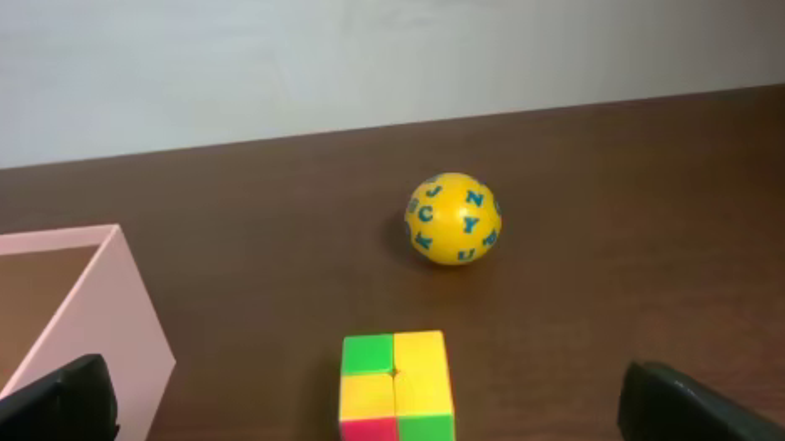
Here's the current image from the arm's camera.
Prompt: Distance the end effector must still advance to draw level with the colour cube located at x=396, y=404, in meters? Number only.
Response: 0.102

